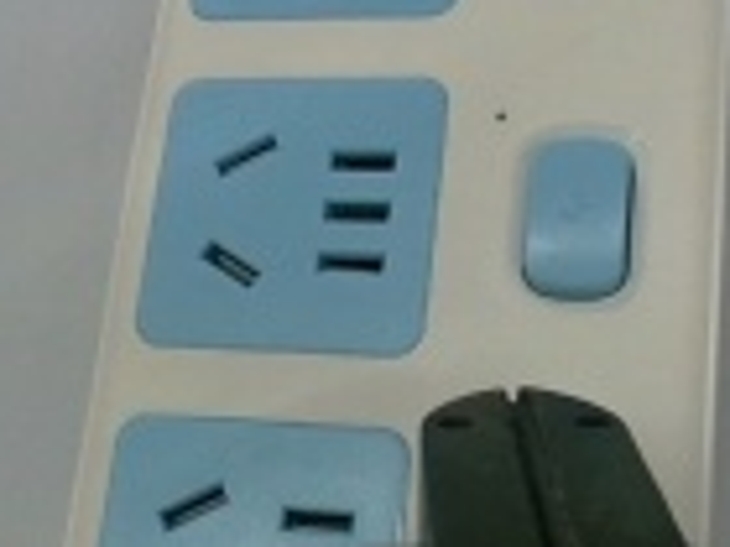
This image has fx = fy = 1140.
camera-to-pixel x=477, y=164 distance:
12.9cm
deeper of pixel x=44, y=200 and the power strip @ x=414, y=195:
pixel x=44, y=200
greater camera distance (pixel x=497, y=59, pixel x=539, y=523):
pixel x=497, y=59
